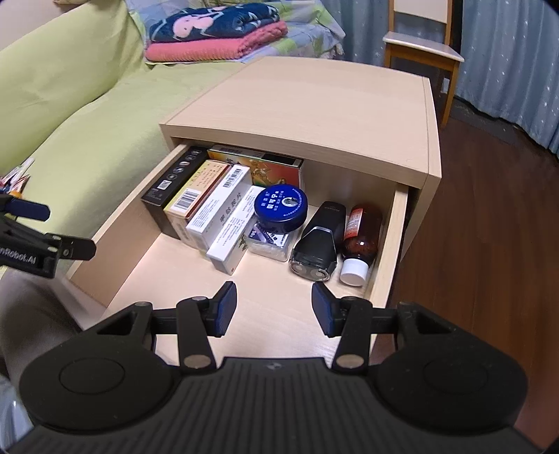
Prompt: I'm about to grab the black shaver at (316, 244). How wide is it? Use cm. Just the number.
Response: 5

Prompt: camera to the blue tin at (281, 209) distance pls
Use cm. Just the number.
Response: 32

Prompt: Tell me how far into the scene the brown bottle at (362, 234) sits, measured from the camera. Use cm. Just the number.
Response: 30

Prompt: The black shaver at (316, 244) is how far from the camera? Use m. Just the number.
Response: 0.31

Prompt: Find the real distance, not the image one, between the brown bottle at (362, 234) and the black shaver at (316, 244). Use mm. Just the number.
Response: 56

